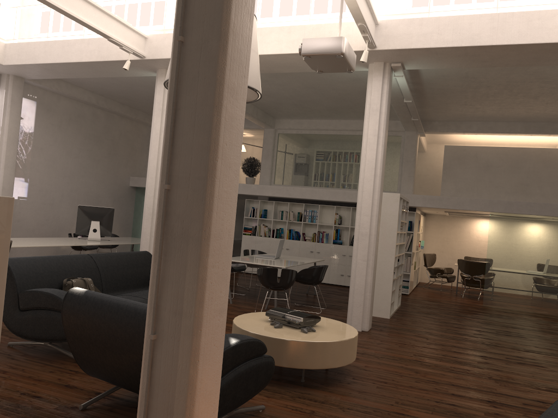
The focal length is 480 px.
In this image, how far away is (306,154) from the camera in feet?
53.6

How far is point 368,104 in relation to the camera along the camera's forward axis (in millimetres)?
9082

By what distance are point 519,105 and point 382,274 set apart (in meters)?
5.84

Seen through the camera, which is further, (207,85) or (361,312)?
(361,312)

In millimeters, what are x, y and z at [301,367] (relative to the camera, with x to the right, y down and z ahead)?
(256, 1793, 5474)

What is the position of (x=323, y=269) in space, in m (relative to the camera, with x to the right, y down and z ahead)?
(0.97, 1.31, 10.38)

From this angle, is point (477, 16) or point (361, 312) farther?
point (361, 312)

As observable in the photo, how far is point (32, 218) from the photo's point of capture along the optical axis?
13686 millimetres

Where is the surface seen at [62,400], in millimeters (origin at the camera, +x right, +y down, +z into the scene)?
(-2078, 1842, 4648)

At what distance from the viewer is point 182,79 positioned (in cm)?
308

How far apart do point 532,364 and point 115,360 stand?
647cm

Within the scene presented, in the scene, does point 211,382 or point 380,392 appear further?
point 380,392

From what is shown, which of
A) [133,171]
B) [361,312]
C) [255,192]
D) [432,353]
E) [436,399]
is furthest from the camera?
[133,171]

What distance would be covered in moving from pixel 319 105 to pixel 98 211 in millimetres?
6802

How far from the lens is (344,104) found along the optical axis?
13.7 m

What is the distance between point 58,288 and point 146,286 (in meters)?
1.94

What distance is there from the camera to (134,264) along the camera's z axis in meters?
8.25

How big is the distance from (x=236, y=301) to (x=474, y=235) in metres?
10.9

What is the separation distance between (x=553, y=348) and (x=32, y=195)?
13237 mm

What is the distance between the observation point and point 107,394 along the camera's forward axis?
4.68 m

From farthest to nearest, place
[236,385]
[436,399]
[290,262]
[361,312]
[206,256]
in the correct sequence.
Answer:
[290,262] > [361,312] > [436,399] > [236,385] > [206,256]

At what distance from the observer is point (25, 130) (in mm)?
13263

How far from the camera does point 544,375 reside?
22.9 ft
